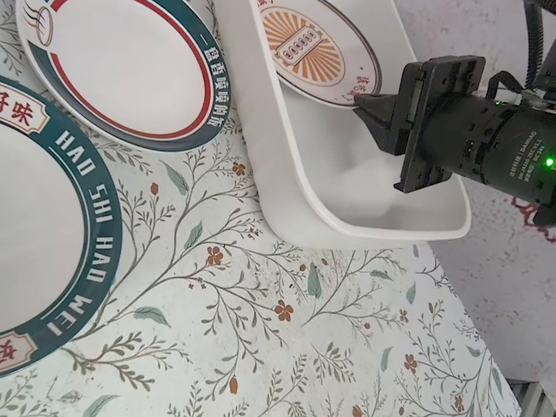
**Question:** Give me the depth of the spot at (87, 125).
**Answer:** The spot at (87, 125) sits 281 millimeters from the camera.

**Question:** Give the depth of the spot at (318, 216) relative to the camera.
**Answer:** From the lens, the spot at (318, 216) is about 318 millimeters away.

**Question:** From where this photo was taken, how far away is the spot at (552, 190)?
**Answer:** The camera is separated from the spot at (552, 190) by 291 millimeters.

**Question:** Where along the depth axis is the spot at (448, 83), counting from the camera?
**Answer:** The estimated depth of the spot at (448, 83) from the camera is 352 millimeters.

